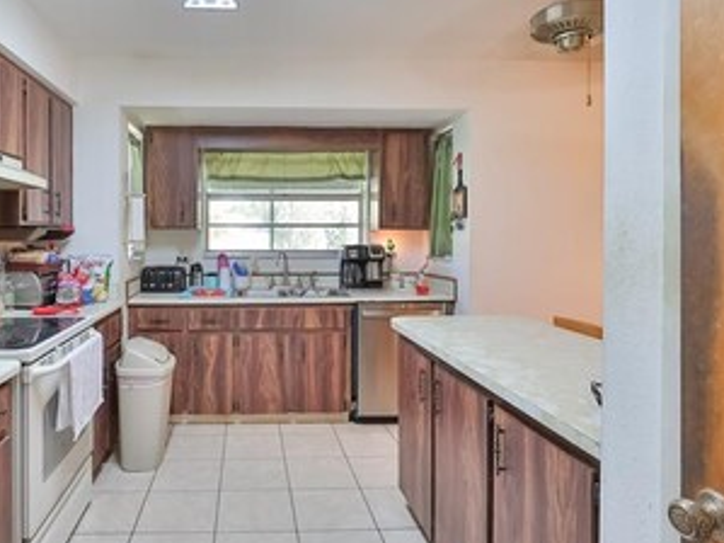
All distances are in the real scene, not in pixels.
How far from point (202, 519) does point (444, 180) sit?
2899 millimetres

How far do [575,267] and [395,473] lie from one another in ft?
6.52

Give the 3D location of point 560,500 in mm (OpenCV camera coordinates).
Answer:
(419, 514, 1346)

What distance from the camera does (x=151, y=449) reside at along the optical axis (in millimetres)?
2820

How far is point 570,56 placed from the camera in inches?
152

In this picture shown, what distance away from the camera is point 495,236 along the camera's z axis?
12.7 feet

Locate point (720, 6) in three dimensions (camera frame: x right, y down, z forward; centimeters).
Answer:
(45, -36, 78)

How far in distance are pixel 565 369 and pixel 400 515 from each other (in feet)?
4.11

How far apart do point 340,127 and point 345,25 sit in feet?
3.95

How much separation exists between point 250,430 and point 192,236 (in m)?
1.62

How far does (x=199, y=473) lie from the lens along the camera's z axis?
2841mm

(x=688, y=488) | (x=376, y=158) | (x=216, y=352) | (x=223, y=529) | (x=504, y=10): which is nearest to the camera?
(x=688, y=488)

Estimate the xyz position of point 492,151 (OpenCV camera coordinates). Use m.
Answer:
(0.82, -0.84, 3.81)

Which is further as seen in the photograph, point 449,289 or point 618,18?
point 449,289

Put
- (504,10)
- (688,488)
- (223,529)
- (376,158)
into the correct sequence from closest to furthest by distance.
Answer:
1. (688,488)
2. (223,529)
3. (504,10)
4. (376,158)

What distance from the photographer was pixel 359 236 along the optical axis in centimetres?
450

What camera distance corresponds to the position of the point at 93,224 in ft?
10.4

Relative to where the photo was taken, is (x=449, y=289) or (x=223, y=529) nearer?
(x=223, y=529)

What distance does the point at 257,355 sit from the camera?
3.66 metres

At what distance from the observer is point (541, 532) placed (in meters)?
1.44

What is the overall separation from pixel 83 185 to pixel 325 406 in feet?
7.32

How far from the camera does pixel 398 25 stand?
296 cm

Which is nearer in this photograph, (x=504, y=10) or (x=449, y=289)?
(x=504, y=10)
